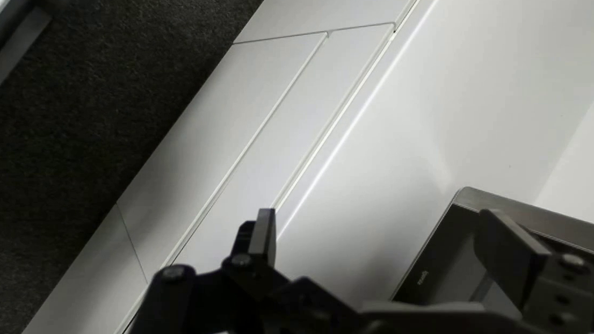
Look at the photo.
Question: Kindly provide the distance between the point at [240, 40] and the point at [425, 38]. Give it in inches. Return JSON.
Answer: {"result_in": 28.6}

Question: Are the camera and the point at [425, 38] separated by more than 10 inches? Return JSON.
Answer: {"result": true}

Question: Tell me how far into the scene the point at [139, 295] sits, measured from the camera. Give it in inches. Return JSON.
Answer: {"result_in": 26.9}

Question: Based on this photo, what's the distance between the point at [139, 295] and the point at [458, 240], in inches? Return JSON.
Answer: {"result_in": 22.9}

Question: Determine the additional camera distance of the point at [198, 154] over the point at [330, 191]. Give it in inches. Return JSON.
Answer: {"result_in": 13.6}

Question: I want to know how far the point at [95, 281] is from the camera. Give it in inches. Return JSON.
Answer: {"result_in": 34.9}

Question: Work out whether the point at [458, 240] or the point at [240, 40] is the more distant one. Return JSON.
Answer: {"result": "point at [240, 40]"}

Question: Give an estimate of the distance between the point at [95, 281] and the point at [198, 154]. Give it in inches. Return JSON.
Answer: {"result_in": 15.6}

